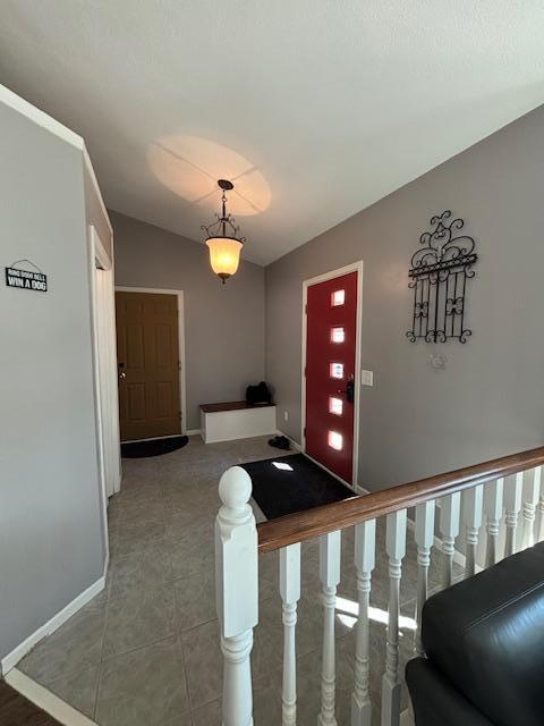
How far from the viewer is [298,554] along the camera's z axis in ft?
2.58

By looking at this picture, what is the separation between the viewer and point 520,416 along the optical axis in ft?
5.32

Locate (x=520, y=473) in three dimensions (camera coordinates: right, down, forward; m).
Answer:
(0.94, 0.42, 1.18)

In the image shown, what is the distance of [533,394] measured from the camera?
1.57 m

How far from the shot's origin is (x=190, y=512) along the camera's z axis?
2514mm

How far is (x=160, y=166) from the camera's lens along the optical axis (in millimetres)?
2557

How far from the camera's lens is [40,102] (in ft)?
6.59

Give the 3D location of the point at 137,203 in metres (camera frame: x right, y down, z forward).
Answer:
(-1.49, -1.77, 3.48)

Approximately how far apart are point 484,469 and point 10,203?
210 cm

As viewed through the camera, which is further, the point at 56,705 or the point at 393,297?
the point at 393,297

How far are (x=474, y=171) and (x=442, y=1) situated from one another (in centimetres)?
88

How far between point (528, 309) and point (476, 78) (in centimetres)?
109

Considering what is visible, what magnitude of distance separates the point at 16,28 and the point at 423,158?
2.22 m

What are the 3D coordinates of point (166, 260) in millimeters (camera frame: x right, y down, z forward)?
(-1415, -1369, 4176)

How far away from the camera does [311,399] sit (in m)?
3.58

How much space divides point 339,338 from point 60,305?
2249 millimetres

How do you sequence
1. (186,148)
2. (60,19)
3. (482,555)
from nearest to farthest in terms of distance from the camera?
(60,19)
(482,555)
(186,148)

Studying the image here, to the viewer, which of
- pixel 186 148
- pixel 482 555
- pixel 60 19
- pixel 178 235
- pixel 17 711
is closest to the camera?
pixel 17 711

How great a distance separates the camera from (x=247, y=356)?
473 cm

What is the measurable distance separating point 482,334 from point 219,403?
351 centimetres

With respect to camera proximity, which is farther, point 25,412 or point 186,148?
point 186,148

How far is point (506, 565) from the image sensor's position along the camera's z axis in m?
0.89

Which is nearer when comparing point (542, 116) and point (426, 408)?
point (542, 116)
